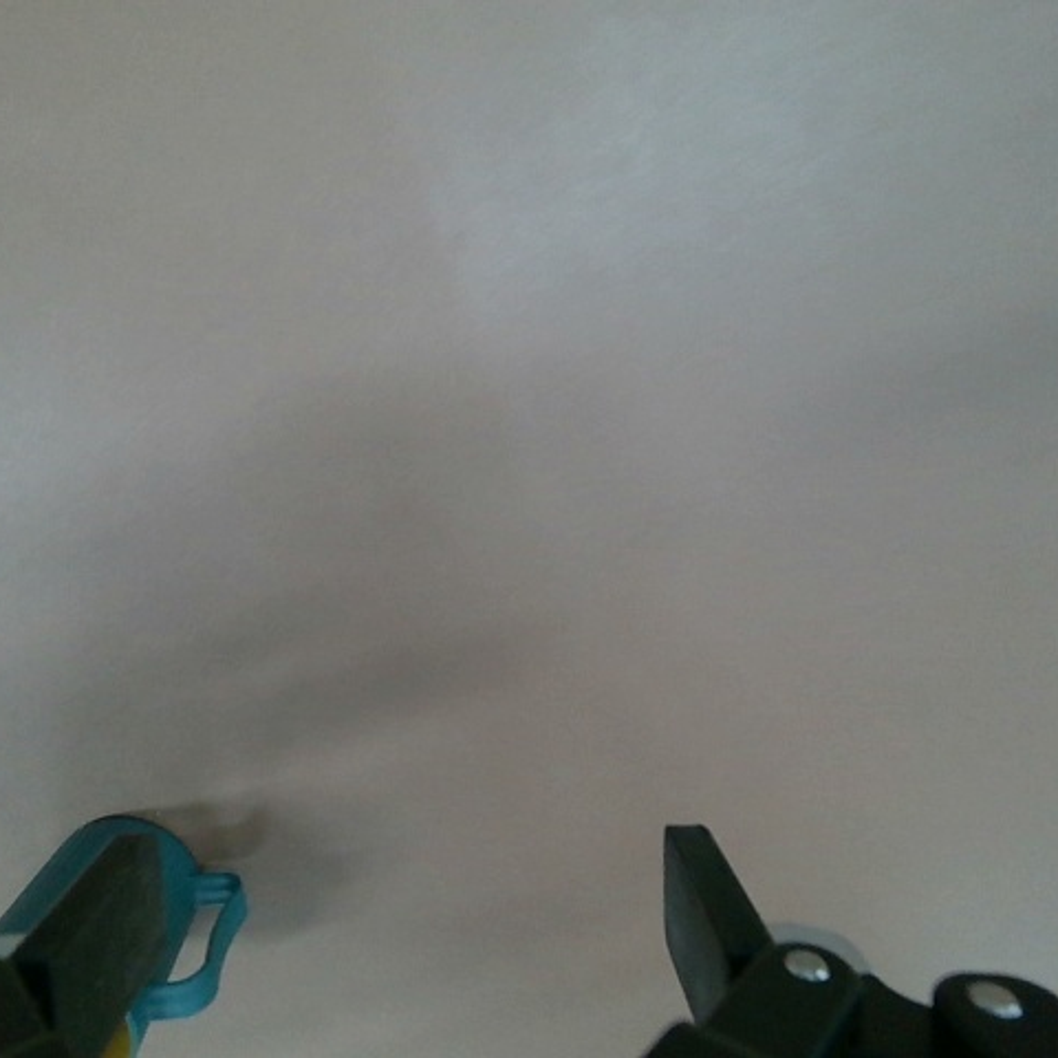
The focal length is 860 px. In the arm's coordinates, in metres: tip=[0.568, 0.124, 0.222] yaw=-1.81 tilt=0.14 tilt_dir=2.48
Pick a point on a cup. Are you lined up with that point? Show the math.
Cup: at (181, 900)
Where the gripper would land: (470, 543)
Offset right in the picture ≈ -0.140 m
Offset up in the picture ≈ -0.172 m
Picture right, in the arm's axes = (cos(yaw), sin(yaw)) = (cos(-1.81), sin(-1.81)) = (-0.237, -0.972)
Picture up, in the arm's axes = (-sin(yaw), cos(yaw)) = (0.972, -0.237)
Move = offset right · picture right + offset up · picture up = -0.140 · (-0.237, -0.972) + (-0.172) · (0.972, -0.237) = (-0.134, 0.177) m
Goal = tip + move = (0.568, 0.124) + (-0.134, 0.177) = (0.434, 0.301) m
Length of the move = √((-0.134)² + 0.177²) = 0.222 m
Lined up (within 0.02 m)? 0.222 ≥ 0.02, so no
